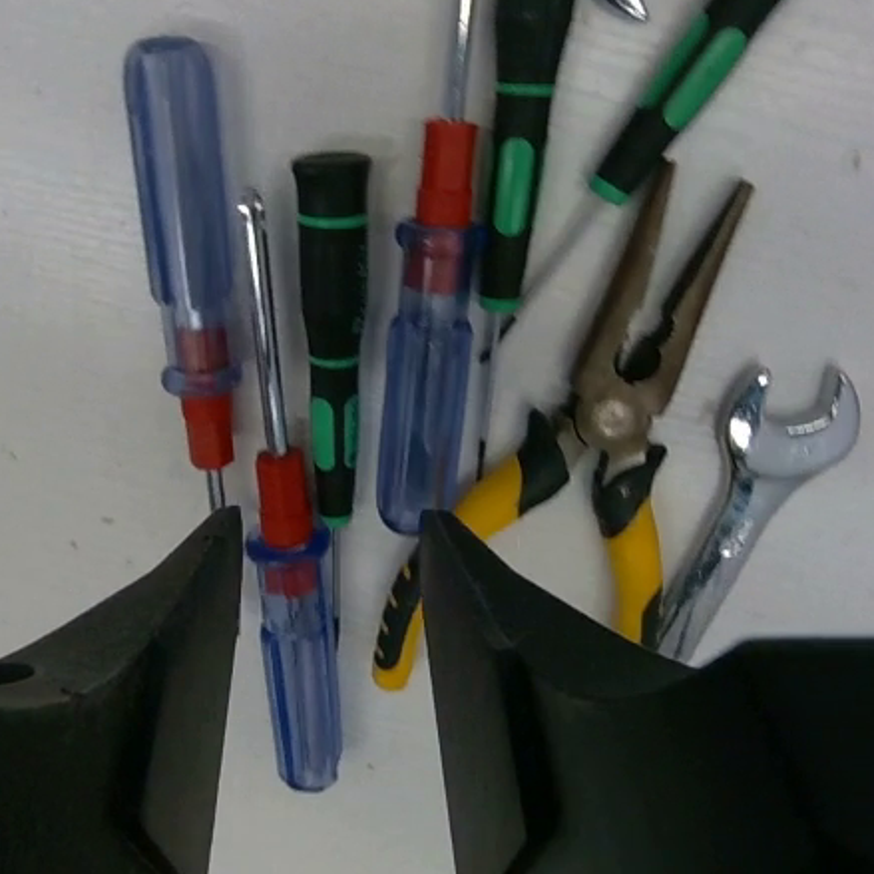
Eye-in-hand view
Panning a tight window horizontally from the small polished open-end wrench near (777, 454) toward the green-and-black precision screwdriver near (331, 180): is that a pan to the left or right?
left
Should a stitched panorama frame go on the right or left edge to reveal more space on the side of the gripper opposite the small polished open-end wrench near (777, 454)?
left
